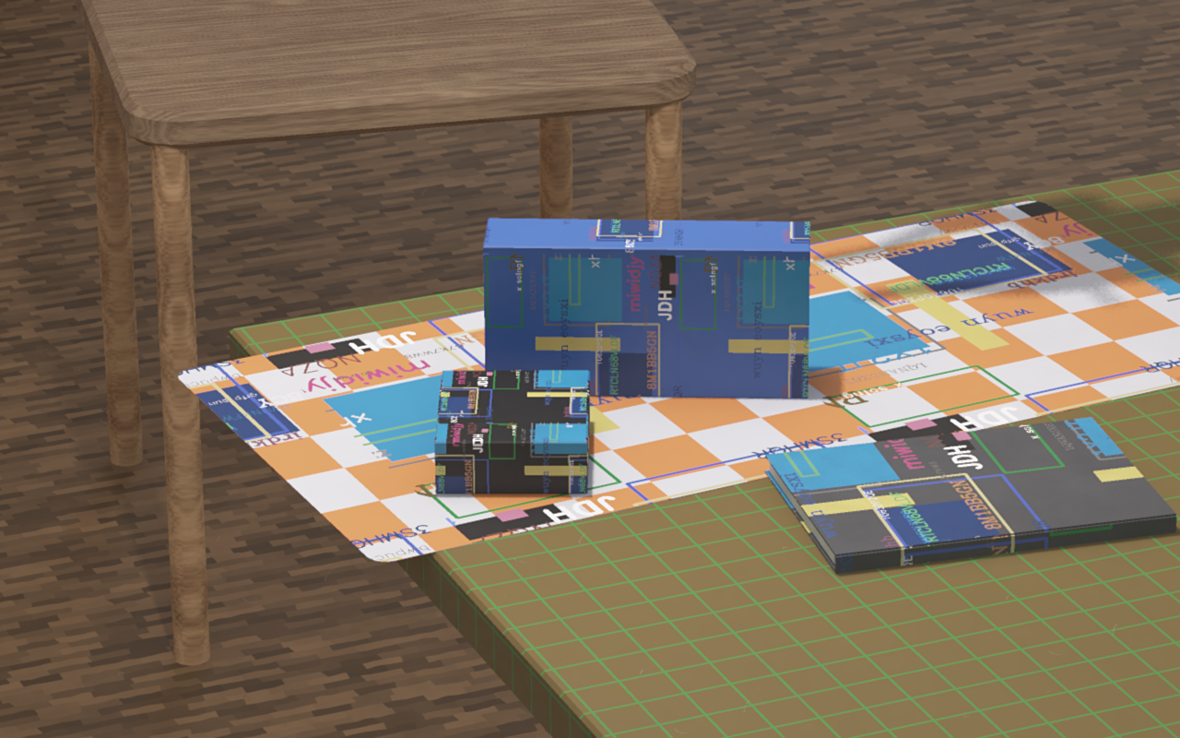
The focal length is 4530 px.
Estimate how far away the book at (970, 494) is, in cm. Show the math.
Actual size ≈ 17.7 cm
Edge pixels: (795, 514), (1141, 475)
Apparent size = √((1141 - 795)² + (514 - 475)²) = 348 px
Depth = focal length × actual size / apparent size = 4530 × 17.7 / 348 = 230.4 cm
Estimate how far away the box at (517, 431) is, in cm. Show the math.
Actual size ≈ 7.7 cm
Edge pixels: (436, 431), (589, 431)
Apparent size = 589 - 436 = 153 px
Depth = focal length × actual size / apparent size = 4530 × 7.7 / 153 = 228.0 cm
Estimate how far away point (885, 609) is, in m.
2.15
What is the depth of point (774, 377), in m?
2.37
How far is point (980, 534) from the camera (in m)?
2.20
